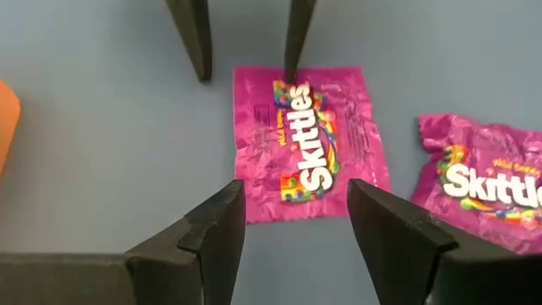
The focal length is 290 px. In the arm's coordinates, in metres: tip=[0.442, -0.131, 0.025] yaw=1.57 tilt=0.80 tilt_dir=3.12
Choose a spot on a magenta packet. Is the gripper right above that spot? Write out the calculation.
Magenta packet: pixel (309, 143)
Where the gripper would land: (291, 211)
Gap right in the image ≈ 0.009 m
Gap up in the image ≈ 0.033 m
Image right, in the arm's axes = (cos(yaw), sin(yaw)) = (cos(1.57), sin(1.57)) = (0.001, 1.000)
Image up, in the arm's axes = (-sin(yaw), cos(yaw)) = (-1.000, 0.001)
Move = gap right · image right + gap up · image up = 0.009 · (0.001, 1.000) + 0.033 · (-1.000, 0.001) = (-0.033, 0.009) m
Target = tip + move = (0.442, -0.131) + (-0.033, 0.009) = (0.409, -0.122) m
Length of the move = √((-0.033)² + 0.009²) = 0.034 m
Lined up (within 0.02 m)? 0.034 ≥ 0.02, so no
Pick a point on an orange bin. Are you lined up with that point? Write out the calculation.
Orange bin: pixel (1, 103)
Where the gripper would land: (291, 211)
Gap right in the image ≈ -0.141 m
Gap up in the image ≈ 0.049 m
Image right, in the arm's axes = (cos(yaw), sin(yaw)) = (cos(1.57), sin(1.57)) = (0.001, 1.000)
Image up, in the arm's axes = (-sin(yaw), cos(yaw)) = (-1.000, 0.001)
Move = gap right · image right + gap up · image up = -0.141 · (0.001, 1.000) + 0.049 · (-1.000, 0.001) = (-0.049, -0.141) m
Target = tip + move = (0.442, -0.131) + (-0.049, -0.141) = (0.393, -0.272) m
Length of the move = √((-0.049)² + (-0.141)²) = 0.149 m
Lined up (within 0.02 m)? 0.149 ≥ 0.02, so no
